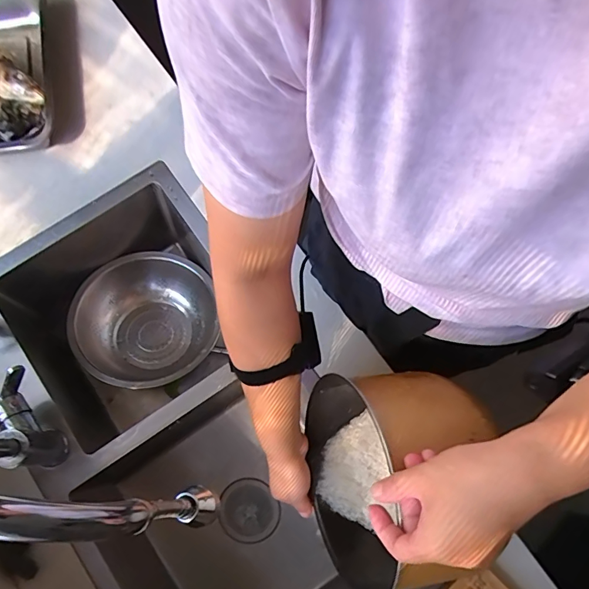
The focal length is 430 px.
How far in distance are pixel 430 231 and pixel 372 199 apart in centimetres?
4.0

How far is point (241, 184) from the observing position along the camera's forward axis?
0.32m

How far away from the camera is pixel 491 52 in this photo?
0.23 meters

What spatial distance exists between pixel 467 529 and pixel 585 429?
9.7 centimetres

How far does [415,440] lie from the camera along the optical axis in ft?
1.21

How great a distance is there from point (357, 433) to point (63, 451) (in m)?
0.41

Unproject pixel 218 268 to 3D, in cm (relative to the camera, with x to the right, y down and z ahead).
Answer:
(-7.4, -2.1, 41.0)

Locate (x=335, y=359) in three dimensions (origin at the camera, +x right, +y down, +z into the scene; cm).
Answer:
(5.6, 9.9, 62.2)

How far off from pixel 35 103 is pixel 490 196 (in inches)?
27.76

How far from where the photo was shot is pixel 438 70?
0.23m

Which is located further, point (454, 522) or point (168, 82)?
point (168, 82)

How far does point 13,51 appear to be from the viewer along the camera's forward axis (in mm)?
709

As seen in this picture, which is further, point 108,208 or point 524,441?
point 108,208

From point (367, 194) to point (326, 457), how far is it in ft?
1.26

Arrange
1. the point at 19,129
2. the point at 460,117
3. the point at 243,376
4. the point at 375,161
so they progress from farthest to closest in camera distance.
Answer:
the point at 19,129
the point at 243,376
the point at 375,161
the point at 460,117

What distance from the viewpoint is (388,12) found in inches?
8.92

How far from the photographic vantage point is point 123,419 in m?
0.75

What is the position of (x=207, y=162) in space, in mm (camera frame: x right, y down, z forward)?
(-66, -92, 330)

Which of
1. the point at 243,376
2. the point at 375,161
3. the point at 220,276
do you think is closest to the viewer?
the point at 375,161

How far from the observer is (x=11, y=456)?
0.44 meters

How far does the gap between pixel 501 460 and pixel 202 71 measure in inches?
11.79

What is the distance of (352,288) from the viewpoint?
1.715 ft
